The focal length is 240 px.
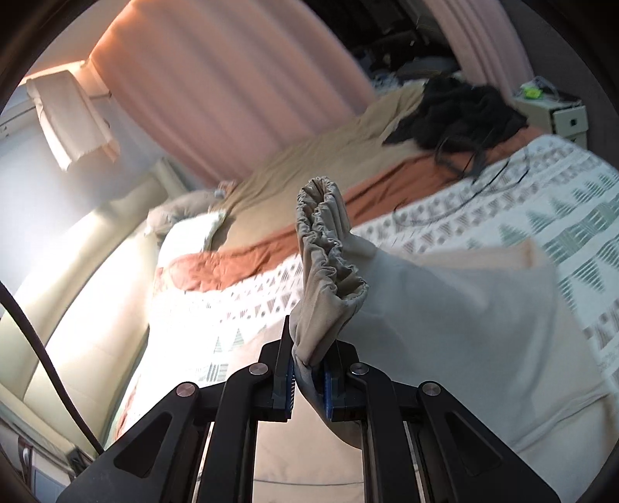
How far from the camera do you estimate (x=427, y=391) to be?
0.066 m

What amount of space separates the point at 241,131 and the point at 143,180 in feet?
2.351

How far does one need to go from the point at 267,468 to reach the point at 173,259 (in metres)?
0.861

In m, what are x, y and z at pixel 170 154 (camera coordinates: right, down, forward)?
(-0.922, -0.718, 1.304)

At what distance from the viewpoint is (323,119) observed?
1.139 meters

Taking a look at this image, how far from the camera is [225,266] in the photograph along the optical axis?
2.752 feet

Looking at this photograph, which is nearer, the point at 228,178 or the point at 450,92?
the point at 450,92

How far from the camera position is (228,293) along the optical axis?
724mm

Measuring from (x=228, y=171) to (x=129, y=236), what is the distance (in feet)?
2.335

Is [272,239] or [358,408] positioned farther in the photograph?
[272,239]

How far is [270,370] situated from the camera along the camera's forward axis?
0.081m

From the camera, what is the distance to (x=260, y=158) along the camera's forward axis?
132.3 cm

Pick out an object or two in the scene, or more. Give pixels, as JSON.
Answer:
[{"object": "gathered elastic cuff", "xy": [329, 248]}, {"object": "small white bedside cabinet", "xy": [557, 112]}]

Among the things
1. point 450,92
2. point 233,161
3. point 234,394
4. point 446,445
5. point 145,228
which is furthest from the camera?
point 233,161

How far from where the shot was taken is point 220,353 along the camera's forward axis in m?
0.535

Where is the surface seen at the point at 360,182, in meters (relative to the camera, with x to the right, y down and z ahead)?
(0.150, -0.244, 0.701)

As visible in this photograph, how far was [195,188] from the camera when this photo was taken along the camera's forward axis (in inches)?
57.71

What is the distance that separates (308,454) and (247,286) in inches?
20.47
